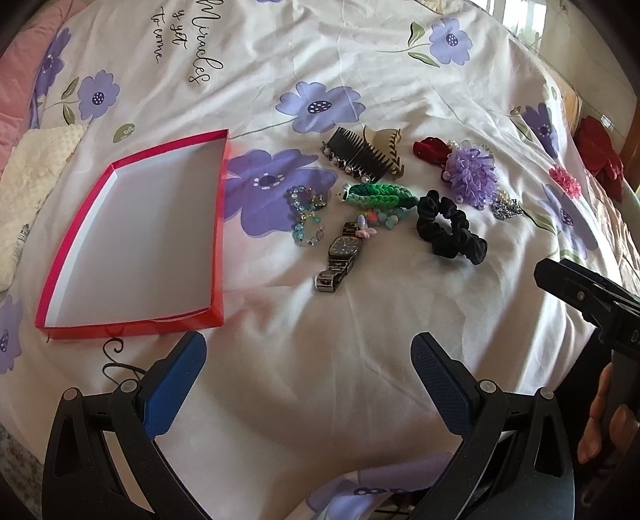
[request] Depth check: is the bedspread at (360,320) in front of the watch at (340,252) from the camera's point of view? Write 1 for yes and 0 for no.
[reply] 1
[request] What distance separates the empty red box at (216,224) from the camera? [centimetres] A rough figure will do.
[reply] 19
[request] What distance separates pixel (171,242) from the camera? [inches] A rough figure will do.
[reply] 9
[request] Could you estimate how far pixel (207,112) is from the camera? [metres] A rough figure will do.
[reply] 0.36
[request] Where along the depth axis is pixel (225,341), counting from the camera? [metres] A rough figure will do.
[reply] 0.16
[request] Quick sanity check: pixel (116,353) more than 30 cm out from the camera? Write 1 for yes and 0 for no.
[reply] 0
